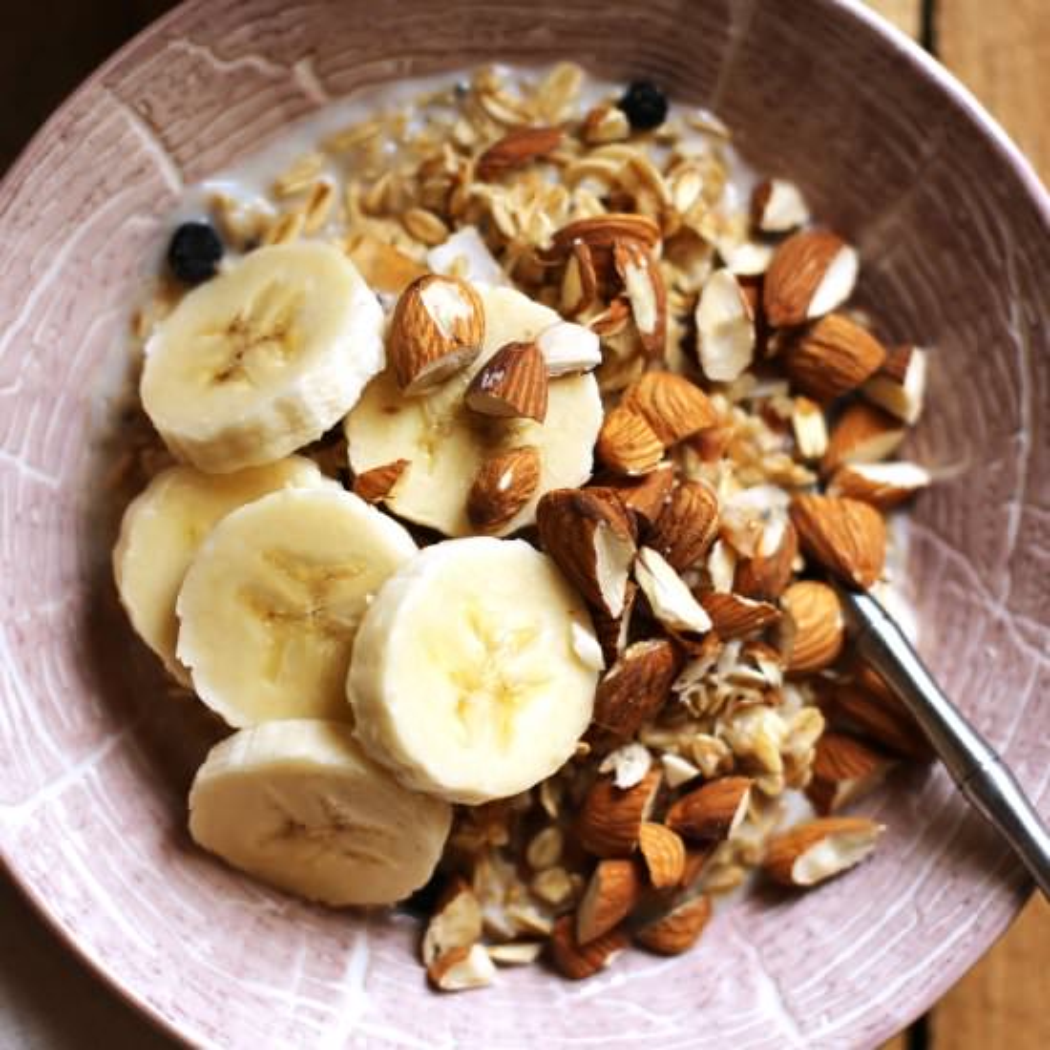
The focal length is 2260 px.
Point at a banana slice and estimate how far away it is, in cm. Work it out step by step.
Position in the image: (315, 816)
Edges: (197, 774), (438, 858)
Span in pixels = √((438 - 197)² + (858 - 774)²) = 255 px
Actual span ≈ 3.1 cm
Depth = focal length · actual span / span in pixels = 2260 · 3.1 / 255 = 27.5 cm
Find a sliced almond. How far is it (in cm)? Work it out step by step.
Position in the image: (588, 543)
Edges: (564, 489), (621, 611)
Span in pixels = √((621 - 564)² + (611 - 489)²) = 135 px
Actual span ≈ 1.6 cm
Depth = focal length · actual span / span in pixels = 2260 · 1.6 / 135 = 26.8 cm
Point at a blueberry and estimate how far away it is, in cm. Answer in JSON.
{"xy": [195, 252], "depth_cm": 29.0}
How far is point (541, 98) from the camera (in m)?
0.30
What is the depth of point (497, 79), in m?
0.30
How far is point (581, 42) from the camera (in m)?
0.30
